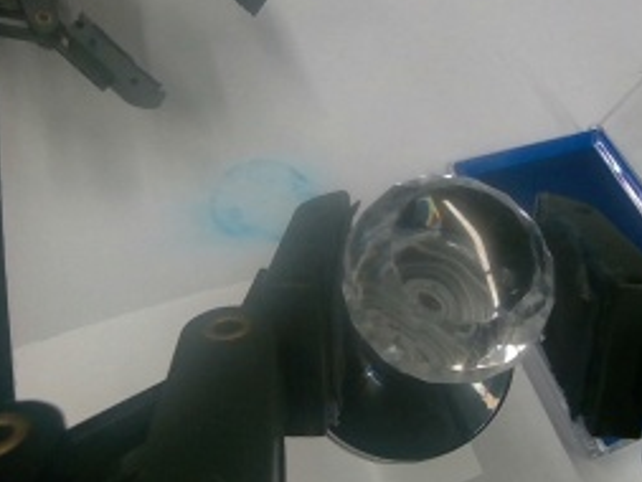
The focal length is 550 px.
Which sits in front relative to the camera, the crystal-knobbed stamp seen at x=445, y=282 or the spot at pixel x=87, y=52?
Looks like the crystal-knobbed stamp seen at x=445, y=282.

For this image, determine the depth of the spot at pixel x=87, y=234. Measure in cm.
Depth: 24.6 centimeters.

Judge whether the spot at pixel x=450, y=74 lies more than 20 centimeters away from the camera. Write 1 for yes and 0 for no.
1

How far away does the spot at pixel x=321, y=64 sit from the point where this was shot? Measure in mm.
Maybe 302 millimeters.

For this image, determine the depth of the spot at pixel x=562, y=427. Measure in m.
0.203 meters from the camera.

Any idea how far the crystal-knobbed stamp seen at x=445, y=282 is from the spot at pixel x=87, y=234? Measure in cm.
It comes to 19.9 centimeters.

